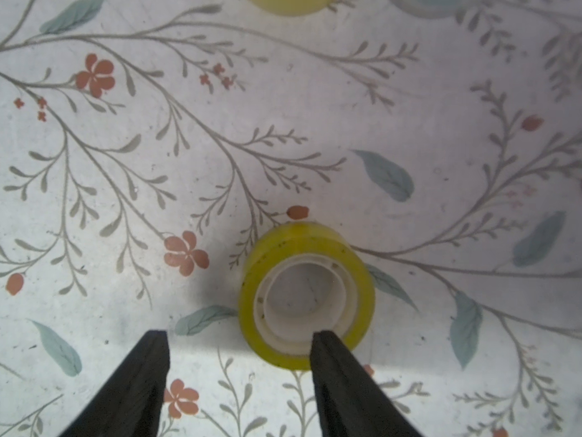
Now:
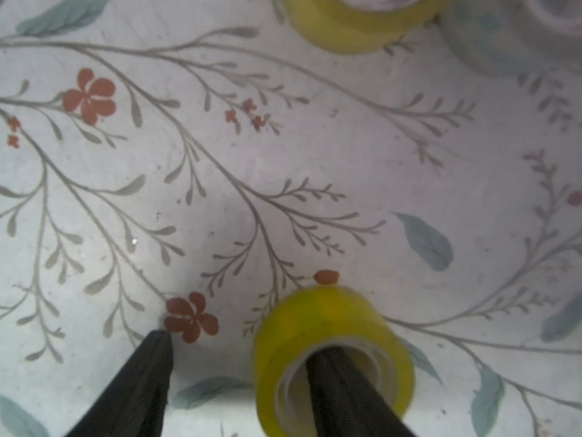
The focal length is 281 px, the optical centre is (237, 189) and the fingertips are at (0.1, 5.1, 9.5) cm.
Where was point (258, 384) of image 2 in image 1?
[239, 304]
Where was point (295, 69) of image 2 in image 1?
[254, 35]
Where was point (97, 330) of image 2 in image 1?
[111, 267]
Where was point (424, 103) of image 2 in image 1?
[369, 50]
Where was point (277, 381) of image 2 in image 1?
[253, 300]
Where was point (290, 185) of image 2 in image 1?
[259, 133]
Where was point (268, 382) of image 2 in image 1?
[246, 302]
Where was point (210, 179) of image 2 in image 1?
[192, 133]
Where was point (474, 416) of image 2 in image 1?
[454, 343]
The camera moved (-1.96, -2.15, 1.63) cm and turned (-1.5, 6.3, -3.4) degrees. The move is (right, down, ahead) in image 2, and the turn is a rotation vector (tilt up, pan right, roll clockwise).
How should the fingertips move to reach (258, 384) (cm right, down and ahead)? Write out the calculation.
Match in image 1: (239, 304)
Lens distortion: small
Corrected for the turn = (239, 304) rotated by (1.5, -6.3, 3.4) degrees = (202, 295)
Disparity in y = 295 - 384 = -89 px
Pixels from centre = 295 - 189 = 106 px
Depth = (focal length · move down - pixels from centre · move ahead) / disparity = (281 · (-2.15) - 106 · 1.63) / (-89) = (-604.15 - 172.78) / (-89) = -776.93 / (-89) = 8.7 cm
Right of the camera ≈ 0.6 cm
Down from the camera ≈ 5.7 cm
From the fingertips = (right, down, depth) - fingertips = (0.6, 5.7, 8.7) - (0.1, 5.1, 9.5) = (0.5, 0.6, -0.8) cm
Between the fingers? yes
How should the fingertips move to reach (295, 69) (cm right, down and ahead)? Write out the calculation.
Match in image 1: (254, 35)
Lens distortion: small
Corrected for the turn = (254, 35) rotated by (1.5, -6.3, 3.4) degrees = (233, 26)
Disparity in x = 233 - 295 = -62 px
Pixels from centre = 233 - 237 = -4 px
Depth = (focal length · move right - pixels from centre · move ahead) / disparity = (281 · (-1.96) - (-4) · 1.63) / (-62) = (-550.76 - (-6.52)) / (-62) = -544.24 / (-62) = 8.8 cm
Right of the camera ≈ 1.8 cm
Down from the camera ≈ -3.5 cm
From the fingertips = (right, down, depth) - fingertips = (1.8, -3.5, 8.8) - (0.1, 5.1, 9.5) = (1.7, -8.6, -0.7) cm
Between the fingers? no
